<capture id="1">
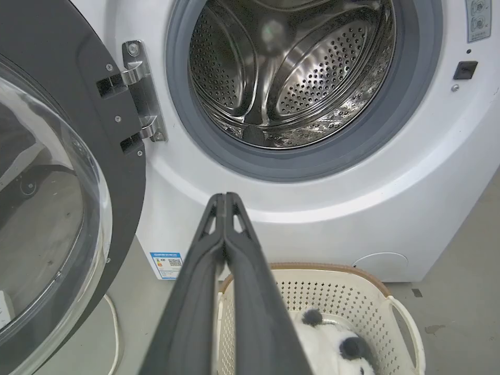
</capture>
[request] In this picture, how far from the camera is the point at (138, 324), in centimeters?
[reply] Approximately 56.3 cm.
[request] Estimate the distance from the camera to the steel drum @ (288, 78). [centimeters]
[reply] Around 70.6 cm.
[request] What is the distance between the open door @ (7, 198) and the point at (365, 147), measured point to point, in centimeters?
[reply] 45.4 cm or so.
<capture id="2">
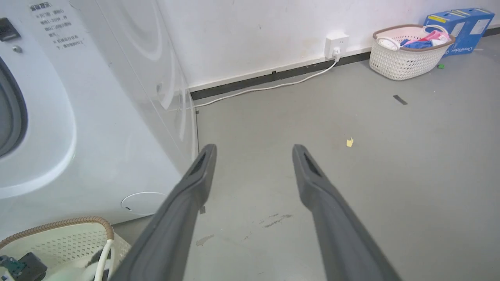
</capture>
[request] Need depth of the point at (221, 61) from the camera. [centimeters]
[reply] It's 81.1 cm away.
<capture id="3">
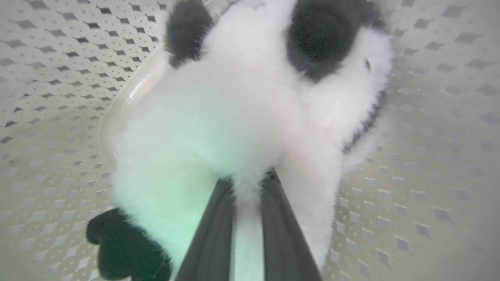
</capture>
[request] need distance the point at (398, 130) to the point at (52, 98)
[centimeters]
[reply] Around 26.3 cm, point to point.
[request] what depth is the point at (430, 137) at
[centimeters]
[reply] Looks like 10.9 cm.
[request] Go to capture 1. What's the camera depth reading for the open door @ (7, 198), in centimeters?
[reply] It's roughly 22.4 cm from the lens.
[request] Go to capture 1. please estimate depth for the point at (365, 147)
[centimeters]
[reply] 39.5 cm.
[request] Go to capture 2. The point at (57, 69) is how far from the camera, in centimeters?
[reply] 22.0 cm or so.
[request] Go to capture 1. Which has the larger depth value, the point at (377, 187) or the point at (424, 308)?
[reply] The point at (424, 308) is further away.
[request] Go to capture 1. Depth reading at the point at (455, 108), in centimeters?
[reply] About 35.6 cm from the camera.
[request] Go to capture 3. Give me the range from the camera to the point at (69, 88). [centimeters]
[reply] 15.1 cm or so.
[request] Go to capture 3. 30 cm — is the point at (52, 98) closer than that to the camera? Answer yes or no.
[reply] yes
